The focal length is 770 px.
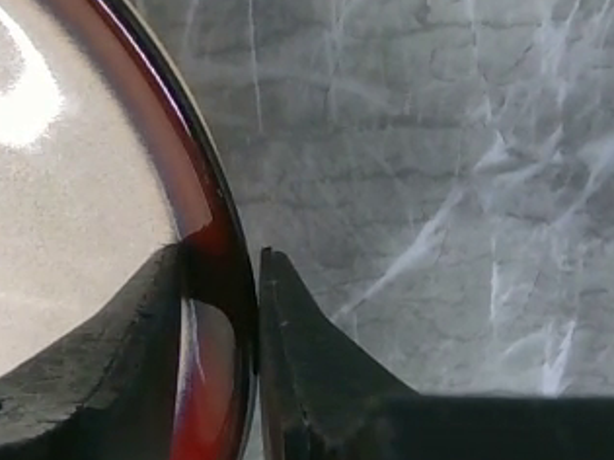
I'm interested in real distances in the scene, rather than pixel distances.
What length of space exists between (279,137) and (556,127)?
64mm

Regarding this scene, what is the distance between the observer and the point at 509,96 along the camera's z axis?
17.8cm

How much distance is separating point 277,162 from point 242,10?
0.123ft

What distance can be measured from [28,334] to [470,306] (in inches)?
4.38

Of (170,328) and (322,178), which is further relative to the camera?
(322,178)

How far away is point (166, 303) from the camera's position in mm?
119

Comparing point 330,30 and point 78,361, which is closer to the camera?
point 78,361

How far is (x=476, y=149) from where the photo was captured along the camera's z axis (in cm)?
18.3

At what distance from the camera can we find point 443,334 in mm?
204

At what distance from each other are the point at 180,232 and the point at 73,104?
3.6 centimetres

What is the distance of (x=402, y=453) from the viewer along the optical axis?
0.112 ft

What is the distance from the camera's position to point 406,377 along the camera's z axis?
210 mm

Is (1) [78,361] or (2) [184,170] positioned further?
(2) [184,170]

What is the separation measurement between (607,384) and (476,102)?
0.085 m

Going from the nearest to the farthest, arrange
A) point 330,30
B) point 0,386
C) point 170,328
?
point 0,386
point 170,328
point 330,30

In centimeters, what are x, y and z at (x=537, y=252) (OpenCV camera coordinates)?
(5.6, 0.5, 19.4)

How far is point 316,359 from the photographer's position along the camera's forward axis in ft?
0.300

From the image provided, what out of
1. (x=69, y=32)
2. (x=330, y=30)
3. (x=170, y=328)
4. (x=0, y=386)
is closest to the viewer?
(x=0, y=386)

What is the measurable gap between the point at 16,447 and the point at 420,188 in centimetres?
14.9

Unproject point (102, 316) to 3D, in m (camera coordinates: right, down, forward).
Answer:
(-0.028, 0.012, 0.104)

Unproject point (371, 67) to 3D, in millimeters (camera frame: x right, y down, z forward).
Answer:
(15, -38, 176)

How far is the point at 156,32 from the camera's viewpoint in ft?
0.570

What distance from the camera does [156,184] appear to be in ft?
0.536
